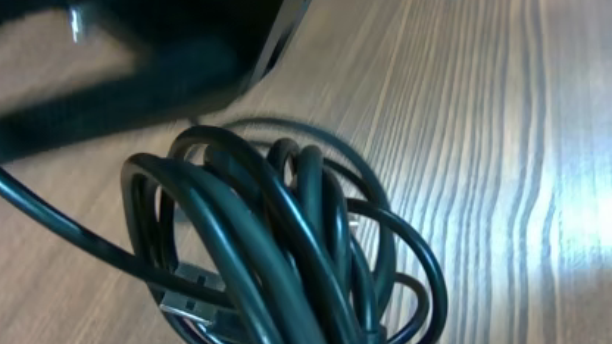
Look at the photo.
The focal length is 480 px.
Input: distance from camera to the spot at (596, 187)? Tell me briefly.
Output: Maybe 33.9 cm.
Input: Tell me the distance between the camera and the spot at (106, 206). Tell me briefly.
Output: It's about 33.9 cm away.
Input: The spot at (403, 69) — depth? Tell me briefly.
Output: I'd estimate 42.6 cm.
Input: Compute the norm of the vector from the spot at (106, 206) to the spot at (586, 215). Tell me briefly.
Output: I'd say 33.8 cm.
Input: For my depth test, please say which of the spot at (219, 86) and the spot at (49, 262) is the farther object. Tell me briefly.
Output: My answer is the spot at (49, 262).
